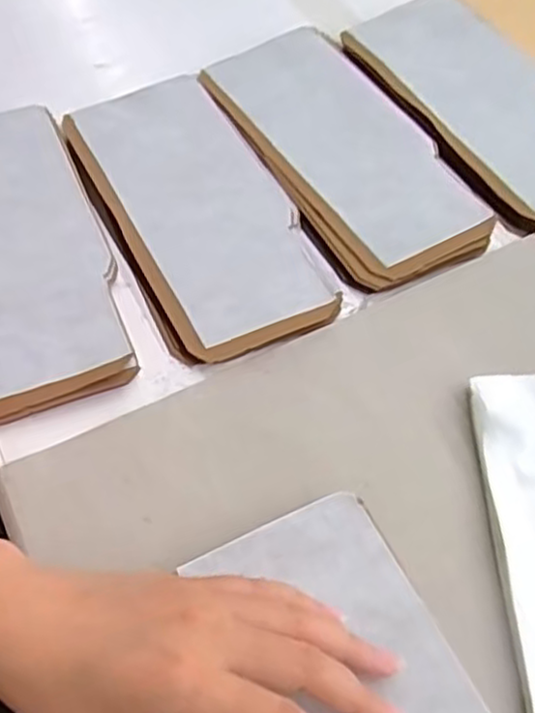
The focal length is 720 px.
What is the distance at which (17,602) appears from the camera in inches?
10.90

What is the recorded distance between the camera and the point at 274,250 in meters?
0.45

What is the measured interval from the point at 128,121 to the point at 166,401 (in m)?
0.22

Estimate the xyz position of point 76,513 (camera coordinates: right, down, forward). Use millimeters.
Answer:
(-98, 80, 360)

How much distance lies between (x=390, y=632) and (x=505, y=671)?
5.8cm

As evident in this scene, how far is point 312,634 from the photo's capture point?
0.971ft

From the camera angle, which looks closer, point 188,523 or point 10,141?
point 188,523

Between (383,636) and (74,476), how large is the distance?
173 millimetres

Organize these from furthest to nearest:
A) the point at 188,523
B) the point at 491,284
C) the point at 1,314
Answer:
the point at 491,284
the point at 1,314
the point at 188,523

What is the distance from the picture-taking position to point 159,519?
364mm

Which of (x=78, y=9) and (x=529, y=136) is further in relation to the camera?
(x=78, y=9)

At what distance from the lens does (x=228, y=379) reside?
0.41 m

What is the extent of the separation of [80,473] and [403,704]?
19.2 cm

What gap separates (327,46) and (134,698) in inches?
18.90

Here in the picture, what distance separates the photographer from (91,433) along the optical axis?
0.38 m

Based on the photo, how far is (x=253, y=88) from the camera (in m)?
0.54

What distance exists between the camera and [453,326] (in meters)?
0.43

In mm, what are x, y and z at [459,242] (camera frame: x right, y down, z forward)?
(119, -70, 461)

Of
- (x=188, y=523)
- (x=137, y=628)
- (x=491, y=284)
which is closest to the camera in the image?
(x=137, y=628)

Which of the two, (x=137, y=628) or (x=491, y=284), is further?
(x=491, y=284)

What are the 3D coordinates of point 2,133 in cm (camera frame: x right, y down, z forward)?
(-17.5, -14.6, 48.0)

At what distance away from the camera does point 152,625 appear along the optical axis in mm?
270

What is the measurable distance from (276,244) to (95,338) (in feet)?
0.42
